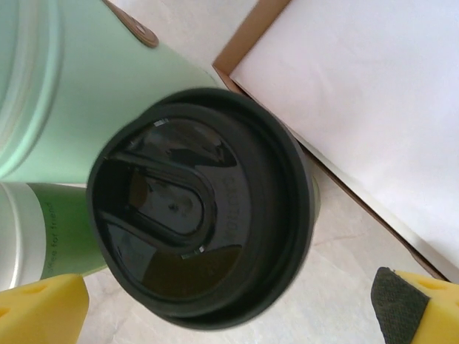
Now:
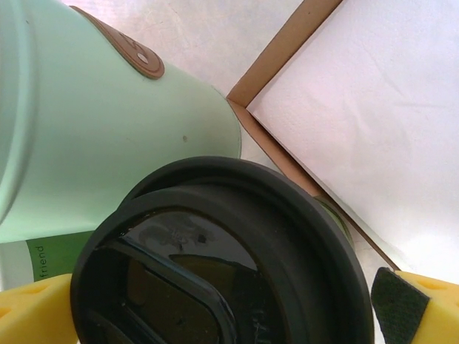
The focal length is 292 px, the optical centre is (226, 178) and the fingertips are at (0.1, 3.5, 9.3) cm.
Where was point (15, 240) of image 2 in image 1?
[31, 180]
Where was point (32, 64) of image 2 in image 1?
[59, 26]
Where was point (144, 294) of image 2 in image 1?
[143, 197]
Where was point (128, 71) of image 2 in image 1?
[130, 38]
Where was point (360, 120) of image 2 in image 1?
[323, 78]
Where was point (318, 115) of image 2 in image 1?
[289, 75]
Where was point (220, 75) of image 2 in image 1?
[205, 56]
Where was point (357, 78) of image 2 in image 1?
[320, 43]
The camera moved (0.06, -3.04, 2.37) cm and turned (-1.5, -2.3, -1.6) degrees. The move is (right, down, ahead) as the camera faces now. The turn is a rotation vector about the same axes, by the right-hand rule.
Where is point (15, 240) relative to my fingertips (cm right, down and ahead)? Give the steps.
Match in image 1: (31, 180)
Lens distortion: small
Without the rotation = (31, 180) rotated by (1.5, 2.3, 1.6) degrees = (48, 167)
Disparity in y = 167 - 240 = -73 px
Pixels from centre = 167 - 178 = -11 px
Depth = (focal length * move down - pixels from centre * move ahead) / disparity = (292 * (-3.04) - (-11) * 2.37) / (-73) = (-887.68 - (-26.07)) / (-73) = -861.61 / (-73) = 11.8 cm
Right of the camera ≈ -8.7 cm
Down from the camera ≈ 2.5 cm
Offset = (right, down, depth) - fingertips = (-8.7, 2.5, 11.8) - (0.1, 3.5, 9.3) = (-8.8, -1.0, 2.5) cm
Between the fingers? no
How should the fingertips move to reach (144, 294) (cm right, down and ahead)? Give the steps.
Match in image 1: (143, 197)
Lens distortion: small
Without the rotation = (143, 197) rotated by (1.5, 2.3, 1.6) degrees = (155, 187)
Disparity in y = 187 - 294 = -107 px
Pixels from centre = 187 - 178 = 9 px
Depth = (focal length * move down - pixels from centre * move ahead) / disparity = (292 * (-3.04) - 9 * 2.37) / (-107) = (-887.68 - 21.33) / (-107) = -909.01 / (-107) = 8.5 cm
Right of the camera = (x - centre x) * depth / focal length = (144 - 226) * 8.5 / 292 = -2.4 cm
Down from the camera = (y - centre y) * depth / focal length = (294 - 178) * 8.5 / 292 = 3.4 cm
Offset = (right, down, depth) - fingertips = (-2.4, 3.4, 8.5) - (0.1, 3.5, 9.3) = (-2.5, -0.1, -0.8) cm
Between the fingers? maybe
